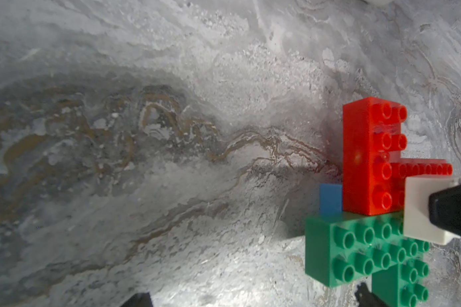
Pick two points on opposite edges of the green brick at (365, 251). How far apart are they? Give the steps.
True size ≈ 3.1 cm
Edges: (360, 215), (369, 275)
Apparent size = √((369 − 360)² + (275 − 215)²) = 61 px
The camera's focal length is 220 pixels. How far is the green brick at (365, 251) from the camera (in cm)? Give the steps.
Distance = focal length × true size / apparent size = 220 × 3.1 / 61 = 11.2 cm
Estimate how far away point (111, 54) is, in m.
0.098
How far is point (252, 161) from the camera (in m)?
0.132
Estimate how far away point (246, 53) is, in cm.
12.9
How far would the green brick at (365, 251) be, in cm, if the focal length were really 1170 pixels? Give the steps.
Distance = focal length × true size / apparent size = 1170 × 3.1 / 61 = 59.5 cm
